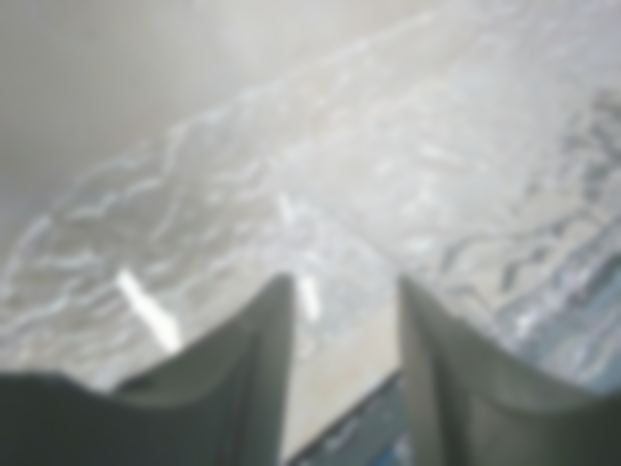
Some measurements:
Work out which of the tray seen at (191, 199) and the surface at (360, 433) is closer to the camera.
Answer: The tray seen at (191, 199)
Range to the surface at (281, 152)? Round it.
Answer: 6 in
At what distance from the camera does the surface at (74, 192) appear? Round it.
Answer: 5 in
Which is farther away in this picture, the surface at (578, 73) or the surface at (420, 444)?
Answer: The surface at (578, 73)
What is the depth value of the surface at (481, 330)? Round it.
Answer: 4 in
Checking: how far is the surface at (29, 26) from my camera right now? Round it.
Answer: 4 in
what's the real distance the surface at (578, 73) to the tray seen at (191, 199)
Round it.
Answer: 8 in
